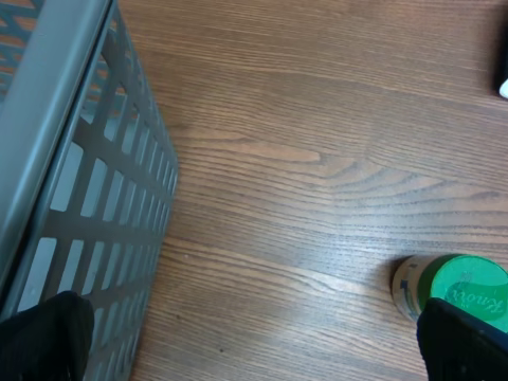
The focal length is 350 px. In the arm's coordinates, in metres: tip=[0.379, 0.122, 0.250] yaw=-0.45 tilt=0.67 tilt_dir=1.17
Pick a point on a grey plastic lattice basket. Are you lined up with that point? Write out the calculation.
Grey plastic lattice basket: at (43, 167)
Where the gripper would land if it went straight down: (257, 279)
Offset right in the picture ≈ -0.051 m
Offset up in the picture ≈ 0.036 m
Picture right, in the arm's axes = (cos(yaw), sin(yaw)) = (cos(-0.45), sin(-0.45)) = (0.900, -0.435)
Picture up, in the arm's axes = (-sin(yaw), cos(yaw)) = (0.435, 0.900)
Move = offset right · picture right + offset up · picture up = -0.051 · (0.900, -0.435) + 0.036 · (0.435, 0.900) = (-0.030, 0.055) m
Goal = tip + move = (0.379, 0.122) + (-0.030, 0.055) = (0.349, 0.177) m
Length of the move = √((-0.030)² + 0.055²) = 0.063 m
Lined up (within 0.02 m)? 0.063 ≥ 0.02, so no
